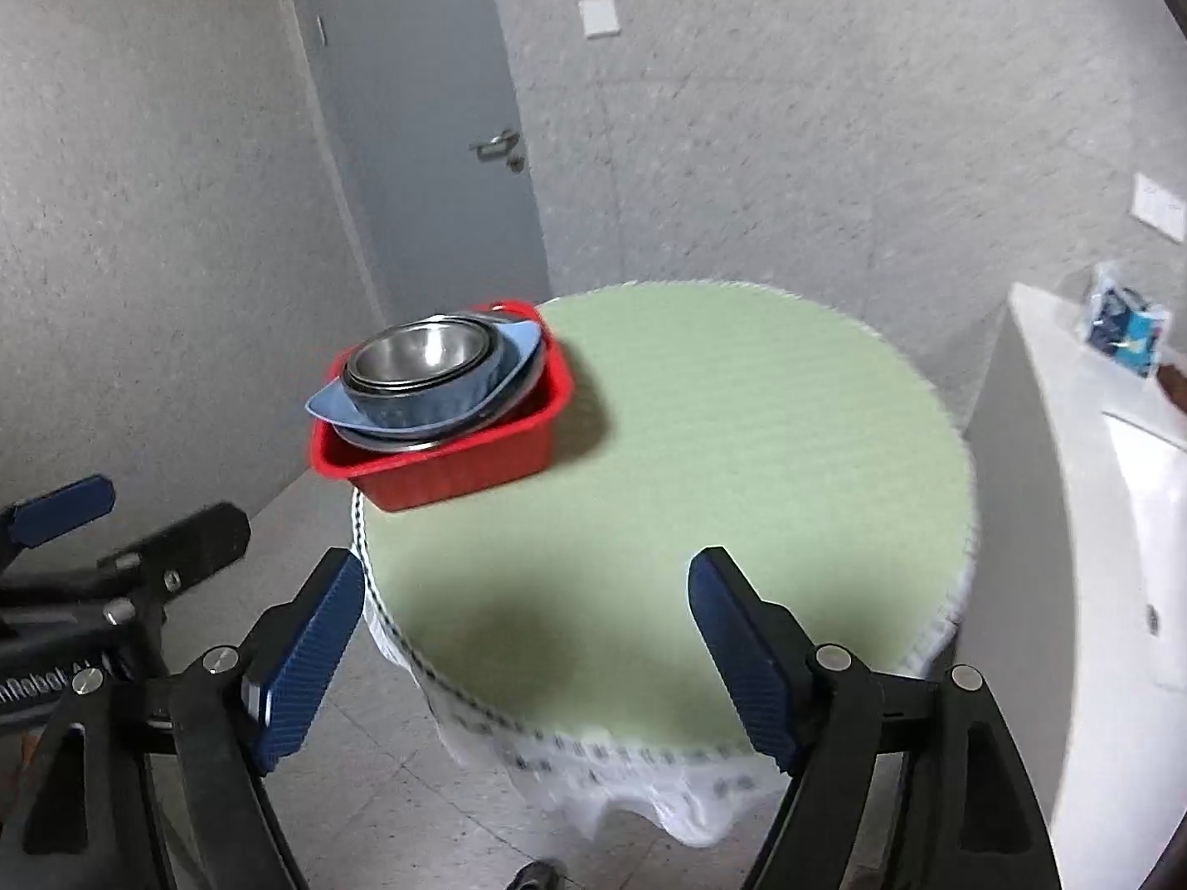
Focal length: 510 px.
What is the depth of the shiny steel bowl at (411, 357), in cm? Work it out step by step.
Actual size: about 13.0 cm
Edge pixels: (341, 376), (495, 335)
Size in the image = sqrt((495 - 341)^2 + (376 - 335)^2) = 159 px
Depth = focal length * actual size / size in the image = 510 * 13.0 / 159 = 41.7 cm
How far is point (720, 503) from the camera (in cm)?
36.4
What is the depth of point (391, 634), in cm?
32.9
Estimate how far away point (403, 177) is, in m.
1.546
